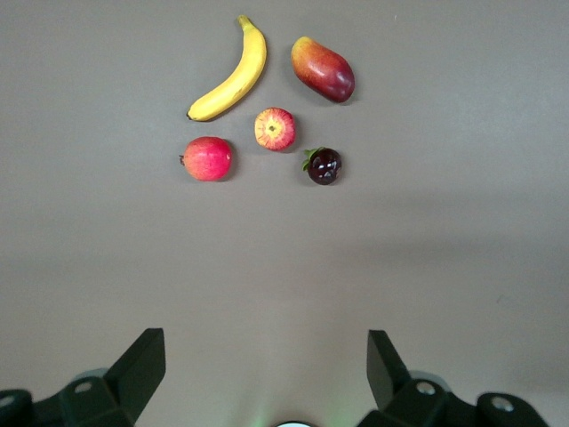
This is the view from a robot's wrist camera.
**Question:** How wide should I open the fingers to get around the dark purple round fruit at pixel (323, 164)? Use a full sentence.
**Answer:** Measured across, the dark purple round fruit at pixel (323, 164) comes to 63 mm.

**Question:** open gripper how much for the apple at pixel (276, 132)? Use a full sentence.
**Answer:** The estimated width of the apple at pixel (276, 132) is 63 mm.

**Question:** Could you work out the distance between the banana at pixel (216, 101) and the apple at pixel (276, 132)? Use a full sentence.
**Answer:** In the real scene, the banana at pixel (216, 101) and the apple at pixel (276, 132) are separated by 119 mm, point to point.

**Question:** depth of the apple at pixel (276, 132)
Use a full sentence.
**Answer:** In this image, the depth of the apple at pixel (276, 132) is roughly 544 mm.

